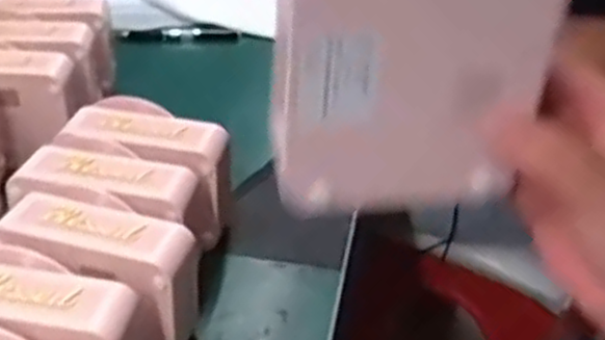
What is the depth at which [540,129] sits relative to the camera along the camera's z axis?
0.963 feet

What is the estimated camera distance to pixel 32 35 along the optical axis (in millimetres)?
709

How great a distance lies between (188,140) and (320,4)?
35.4 centimetres

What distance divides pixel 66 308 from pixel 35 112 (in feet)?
0.861

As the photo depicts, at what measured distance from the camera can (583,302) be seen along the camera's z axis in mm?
334

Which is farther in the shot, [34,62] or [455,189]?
[34,62]

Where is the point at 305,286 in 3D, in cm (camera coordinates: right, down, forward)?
(0.3, 8.8, 62.1)

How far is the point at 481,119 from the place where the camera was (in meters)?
0.294

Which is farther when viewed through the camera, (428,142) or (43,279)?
(43,279)

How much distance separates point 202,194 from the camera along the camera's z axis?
606mm

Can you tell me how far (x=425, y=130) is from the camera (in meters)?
0.298

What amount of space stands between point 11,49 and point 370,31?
0.504 m

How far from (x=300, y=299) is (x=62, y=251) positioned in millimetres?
184

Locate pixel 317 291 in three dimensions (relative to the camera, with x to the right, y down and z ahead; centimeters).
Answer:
(1.3, 9.2, 61.8)

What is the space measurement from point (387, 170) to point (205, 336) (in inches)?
12.61

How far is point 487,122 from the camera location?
29.5 cm

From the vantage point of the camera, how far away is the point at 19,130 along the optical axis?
0.690 metres

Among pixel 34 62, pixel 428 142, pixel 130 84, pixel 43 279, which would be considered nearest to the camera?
pixel 428 142

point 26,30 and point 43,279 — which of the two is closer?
point 43,279

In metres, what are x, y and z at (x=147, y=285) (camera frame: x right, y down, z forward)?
(-0.095, 0.071, 0.512)

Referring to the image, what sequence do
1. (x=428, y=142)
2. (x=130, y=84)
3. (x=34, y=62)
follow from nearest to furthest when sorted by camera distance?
(x=428, y=142) → (x=34, y=62) → (x=130, y=84)

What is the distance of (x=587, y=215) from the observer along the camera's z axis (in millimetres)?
304

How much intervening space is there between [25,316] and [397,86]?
0.925ft
